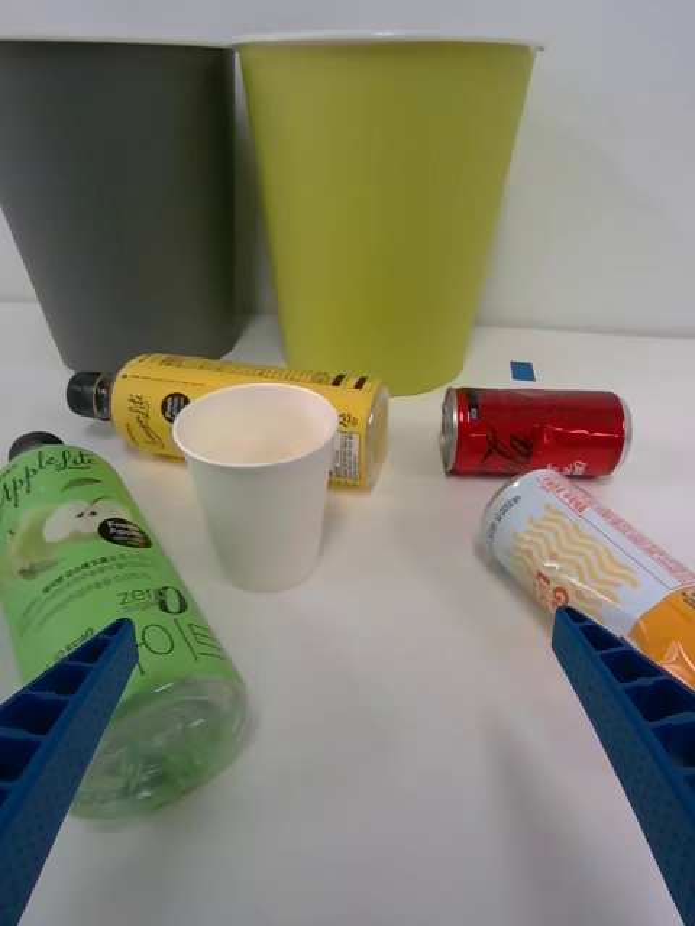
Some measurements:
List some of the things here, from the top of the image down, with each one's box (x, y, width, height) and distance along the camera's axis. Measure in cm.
yellow-green trash bin: [239, 35, 298, 360], 34.2 cm
dark gray trash bin: [0, 41, 239, 329], 36.6 cm
yellow bottle: [67, 354, 322, 134], 33.7 cm
white paper cup: [172, 383, 167, 209], 28.3 cm
red soda can: [440, 388, 191, 89], 32.9 cm
green plastic bottle: [0, 433, 246, 386], 20.4 cm
white and orange can: [479, 469, 216, 220], 24.1 cm

